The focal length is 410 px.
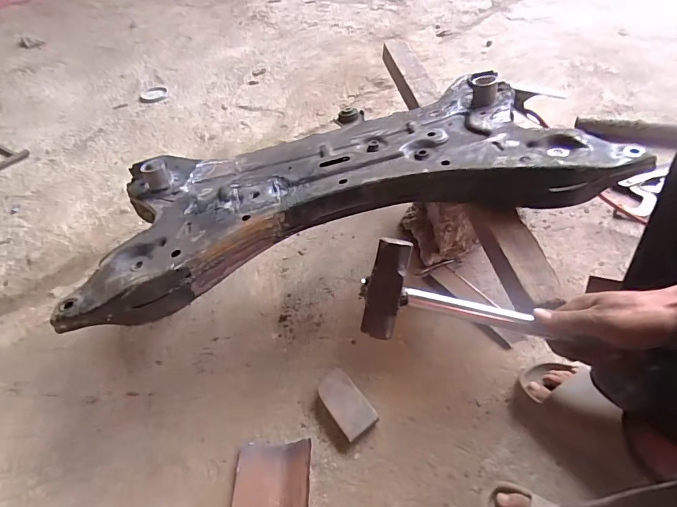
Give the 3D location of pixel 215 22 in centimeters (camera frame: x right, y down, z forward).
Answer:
(-54.7, -102.5, 183.4)

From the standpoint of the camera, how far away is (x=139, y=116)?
1302 millimetres

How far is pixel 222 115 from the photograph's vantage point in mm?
1325

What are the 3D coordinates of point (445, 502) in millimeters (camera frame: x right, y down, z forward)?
(144, 334, 555)

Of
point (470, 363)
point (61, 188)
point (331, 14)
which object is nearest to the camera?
point (470, 363)

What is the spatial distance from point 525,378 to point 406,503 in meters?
0.259

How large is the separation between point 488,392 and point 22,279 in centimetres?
96.7

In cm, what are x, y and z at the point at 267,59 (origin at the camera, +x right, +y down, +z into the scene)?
(-27.7, -75.5, 160.6)

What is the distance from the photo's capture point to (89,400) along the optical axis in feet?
2.364

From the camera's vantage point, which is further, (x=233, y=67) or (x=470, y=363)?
(x=233, y=67)

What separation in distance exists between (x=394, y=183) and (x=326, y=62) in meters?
1.166

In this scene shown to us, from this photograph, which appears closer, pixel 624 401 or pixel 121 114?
pixel 624 401

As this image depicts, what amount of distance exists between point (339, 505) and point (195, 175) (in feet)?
1.909

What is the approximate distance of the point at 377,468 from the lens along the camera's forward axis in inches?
23.25

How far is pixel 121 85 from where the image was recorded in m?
1.435

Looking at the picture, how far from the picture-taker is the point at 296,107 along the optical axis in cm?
135.5

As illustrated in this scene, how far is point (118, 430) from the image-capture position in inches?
26.53

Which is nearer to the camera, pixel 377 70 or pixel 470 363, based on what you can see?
pixel 470 363

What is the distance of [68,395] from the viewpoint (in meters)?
0.728

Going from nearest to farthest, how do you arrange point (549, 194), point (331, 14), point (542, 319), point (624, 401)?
point (542, 319) → point (624, 401) → point (549, 194) → point (331, 14)

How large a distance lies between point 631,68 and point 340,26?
117.4 centimetres

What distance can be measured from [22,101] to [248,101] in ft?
2.403

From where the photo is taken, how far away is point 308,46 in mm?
1715
